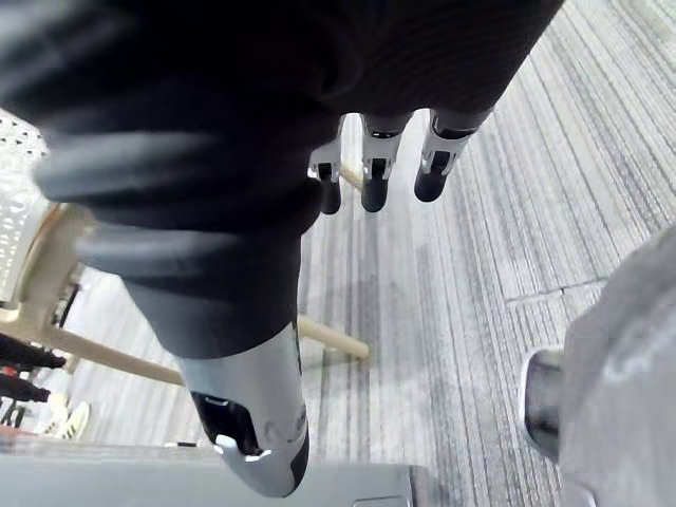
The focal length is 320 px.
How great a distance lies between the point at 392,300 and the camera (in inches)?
20.26

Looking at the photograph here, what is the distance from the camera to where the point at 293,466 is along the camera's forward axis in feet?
0.236

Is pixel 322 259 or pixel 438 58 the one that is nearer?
pixel 438 58

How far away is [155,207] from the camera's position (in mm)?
44

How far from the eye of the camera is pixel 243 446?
0.064 meters

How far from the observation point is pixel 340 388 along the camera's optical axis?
518 millimetres

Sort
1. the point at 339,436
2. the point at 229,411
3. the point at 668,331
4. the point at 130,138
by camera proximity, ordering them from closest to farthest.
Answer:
1. the point at 130,138
2. the point at 229,411
3. the point at 668,331
4. the point at 339,436

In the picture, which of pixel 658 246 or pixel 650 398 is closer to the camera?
pixel 650 398

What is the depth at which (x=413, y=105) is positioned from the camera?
0.245 feet

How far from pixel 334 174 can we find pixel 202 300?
10.6 cm

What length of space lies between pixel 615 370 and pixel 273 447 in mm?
113

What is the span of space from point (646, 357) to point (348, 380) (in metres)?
0.448

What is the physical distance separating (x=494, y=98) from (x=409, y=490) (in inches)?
15.79

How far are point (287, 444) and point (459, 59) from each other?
0.283ft

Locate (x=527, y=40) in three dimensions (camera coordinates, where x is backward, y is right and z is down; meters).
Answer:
(-0.064, 0.040, -0.046)

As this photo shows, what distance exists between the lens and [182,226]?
4.6 centimetres

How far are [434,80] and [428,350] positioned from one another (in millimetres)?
415

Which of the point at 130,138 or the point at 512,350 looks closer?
the point at 130,138

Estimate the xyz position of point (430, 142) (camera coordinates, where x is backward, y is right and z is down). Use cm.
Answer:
(-13.2, 4.2, -5.1)

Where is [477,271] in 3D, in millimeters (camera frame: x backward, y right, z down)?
(-430, 201, 10)

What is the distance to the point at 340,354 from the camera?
54.9cm

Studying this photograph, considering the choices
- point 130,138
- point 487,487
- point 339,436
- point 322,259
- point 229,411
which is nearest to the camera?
point 130,138

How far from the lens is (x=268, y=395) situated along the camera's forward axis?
6.2 cm
